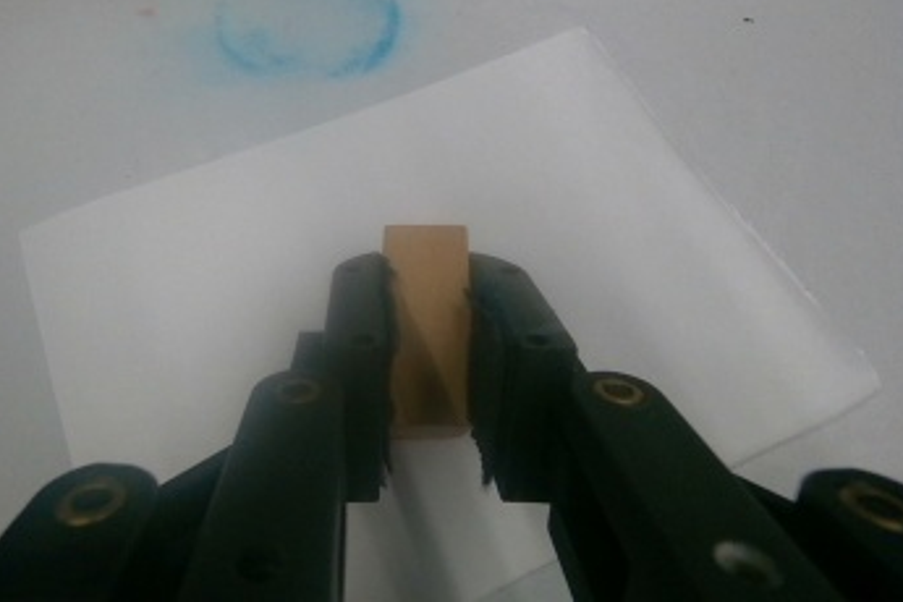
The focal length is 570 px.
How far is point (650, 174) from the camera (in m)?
0.133
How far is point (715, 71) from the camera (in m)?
0.144
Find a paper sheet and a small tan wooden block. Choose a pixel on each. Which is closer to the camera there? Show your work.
Paper sheet: pixel (519, 150), depth ≈ 13.5 cm
Small tan wooden block: pixel (422, 249), depth ≈ 9.9 cm
Compare the depths: 9.9 < 13.5
Closer to the camera: small tan wooden block
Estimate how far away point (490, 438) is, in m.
0.081
